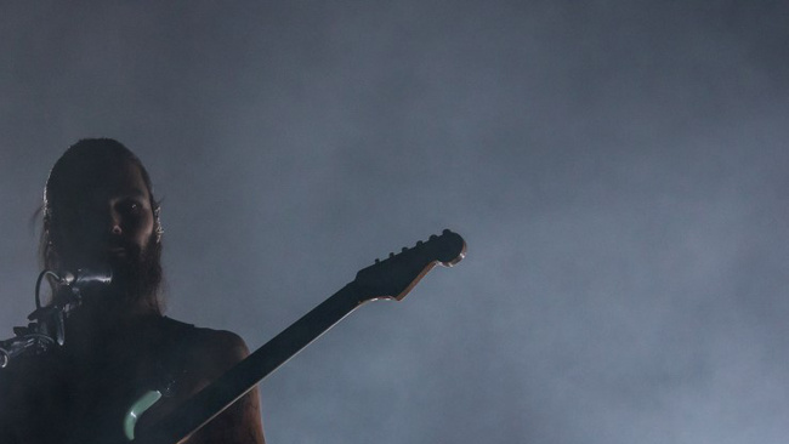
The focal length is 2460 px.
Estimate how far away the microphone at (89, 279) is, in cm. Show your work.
Edges: (59, 280), (112, 280)
True size parallel to the image plane ≈ 7.5 cm
Apparent size = 112 - 59 = 53 px
Distance from the camera = focal length × true size / apparent size = 2460 × 7.5 / 53 = 348.1 cm
